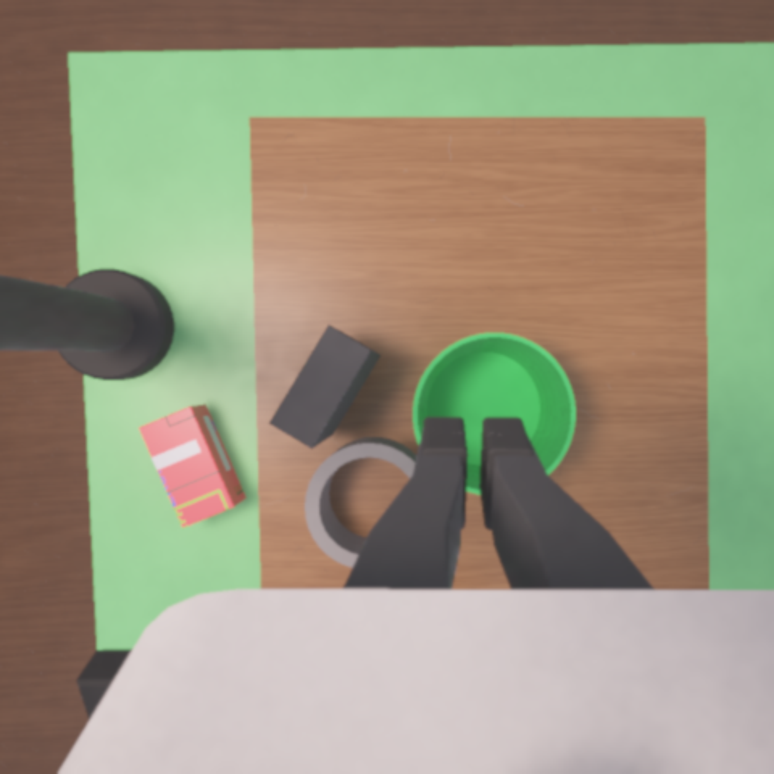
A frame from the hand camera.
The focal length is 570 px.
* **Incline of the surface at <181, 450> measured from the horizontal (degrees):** 0 degrees
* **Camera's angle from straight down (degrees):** 4 degrees
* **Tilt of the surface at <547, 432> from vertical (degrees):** 7 degrees
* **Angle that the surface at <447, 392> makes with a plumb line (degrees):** 90 degrees
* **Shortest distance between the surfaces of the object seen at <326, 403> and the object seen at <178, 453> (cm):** 6.7 cm
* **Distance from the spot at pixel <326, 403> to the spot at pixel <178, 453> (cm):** 14.6 cm
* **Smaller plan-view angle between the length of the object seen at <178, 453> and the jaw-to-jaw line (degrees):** 67 degrees
